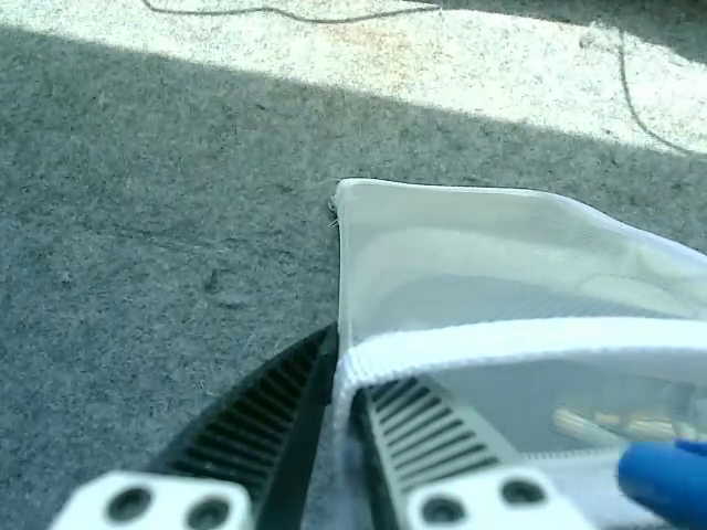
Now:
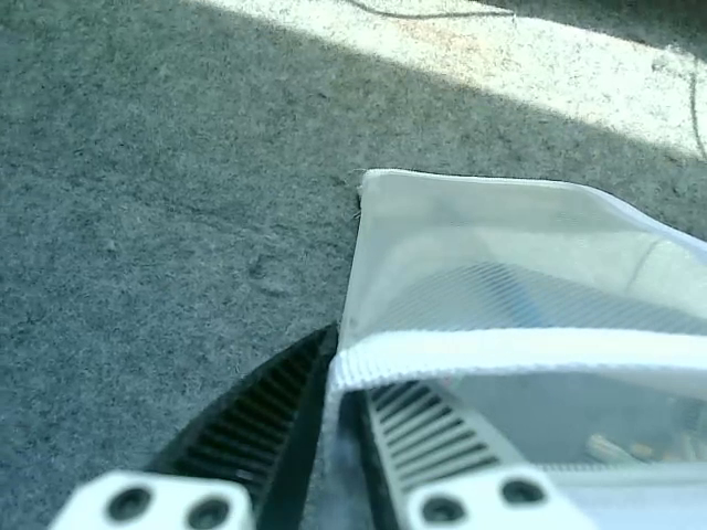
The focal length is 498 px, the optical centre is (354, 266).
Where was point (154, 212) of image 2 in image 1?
[105, 239]
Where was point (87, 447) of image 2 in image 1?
[61, 480]
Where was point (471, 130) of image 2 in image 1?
[409, 125]
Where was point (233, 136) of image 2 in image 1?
[177, 156]
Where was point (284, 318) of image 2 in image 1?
[244, 329]
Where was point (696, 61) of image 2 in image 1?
[622, 34]
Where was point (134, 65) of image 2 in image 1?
[72, 97]
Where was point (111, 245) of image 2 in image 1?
[65, 277]
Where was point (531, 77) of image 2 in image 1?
[463, 67]
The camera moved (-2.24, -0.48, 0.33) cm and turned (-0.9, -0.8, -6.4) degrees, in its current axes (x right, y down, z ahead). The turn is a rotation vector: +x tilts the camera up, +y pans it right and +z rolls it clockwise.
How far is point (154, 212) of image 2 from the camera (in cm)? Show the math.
Match in image 1: (105, 239)
Lens distortion: small
Corrected for the turn = (105, 239) rotated by (0.9, 0.8, 6.4) degrees = (118, 204)
Parallax in x = 118 − 154 = -36 px
Pixels from centre = 118 − 354 = -236 px
Depth = (focal length × move right − pixels from centre × move ahead) ÷ parallax = (498 × (-2.24) − (-236) × 0.33) ÷ (-36) = (-1115.52 − (-77.88)) ÷ (-36) = -1037.64 ÷ (-36) = 28.8 cm
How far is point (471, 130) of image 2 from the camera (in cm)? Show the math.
Match in image 1: (409, 125)
Lens distortion: small
Corrected for the turn = (409, 125) rotated by (0.9, 0.8, 6.4) degrees = (432, 124)
Parallax in x = 432 − 471 = -39 px
Pixels from centre = 432 − 354 = 78 px
Depth = (focal length × move right − pixels from centre × move ahead) ÷ parallax = (498 × (-2.24) − 78 × 0.33) ÷ (-39) = (-1115.52 − 25.74) ÷ (-39) = -1141.26 ÷ (-39) = 29.3 cm
